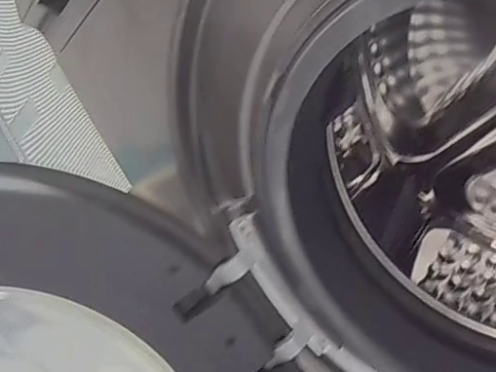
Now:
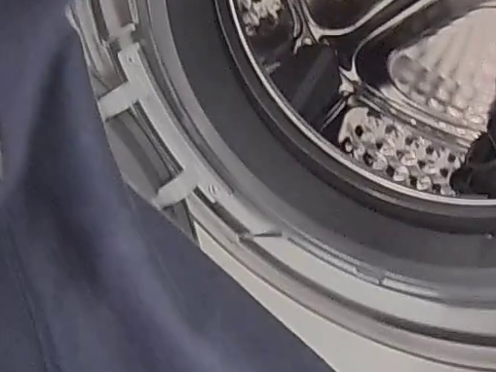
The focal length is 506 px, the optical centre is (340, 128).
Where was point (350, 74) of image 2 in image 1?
[428, 197]
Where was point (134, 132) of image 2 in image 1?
[247, 297]
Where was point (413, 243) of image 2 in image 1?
out of view
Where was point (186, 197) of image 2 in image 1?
[298, 354]
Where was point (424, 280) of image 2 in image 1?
out of view
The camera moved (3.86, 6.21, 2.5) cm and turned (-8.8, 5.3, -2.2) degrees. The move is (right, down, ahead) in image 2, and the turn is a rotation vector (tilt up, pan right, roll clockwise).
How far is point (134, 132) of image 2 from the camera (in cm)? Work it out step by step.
In image 1: (247, 297)
Lens distortion: too large to triangulate
Depth ≈ 33.5 cm
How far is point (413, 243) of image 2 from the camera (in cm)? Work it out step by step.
In image 1: out of view, so can't triangulate
Depth ≈ 33.8 cm
